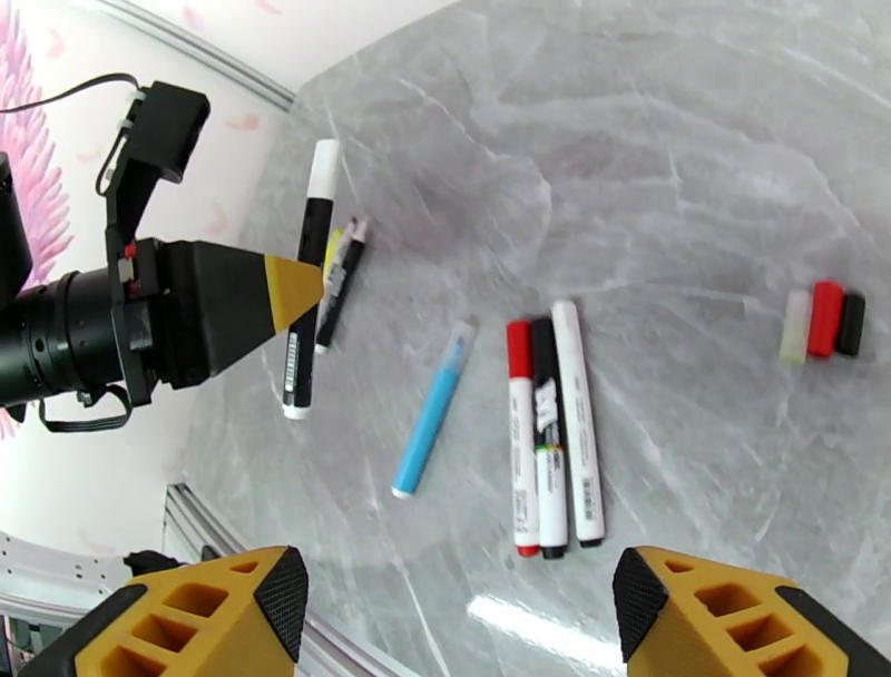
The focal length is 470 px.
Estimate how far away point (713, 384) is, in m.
0.224
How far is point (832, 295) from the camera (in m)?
0.177
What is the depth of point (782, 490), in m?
0.184
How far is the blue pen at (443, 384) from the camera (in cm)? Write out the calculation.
True size: about 13.7 cm
Endpoints: (399, 498), (469, 320)
Size in the image = sqrt((469 - 399)^2 + (498 - 320)^2) = 191 px
Depth = focal length * true size / size in the image = 470 * 13.7 / 191 = 33.7 cm
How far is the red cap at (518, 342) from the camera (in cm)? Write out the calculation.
True size: about 3.6 cm
Endpoints: (518, 321), (520, 376)
Size in the image = sqrt((520 - 518)^2 + (376 - 321)^2) = 55 px
Depth = focal length * true size / size in the image = 470 * 3.6 / 55 = 30.8 cm
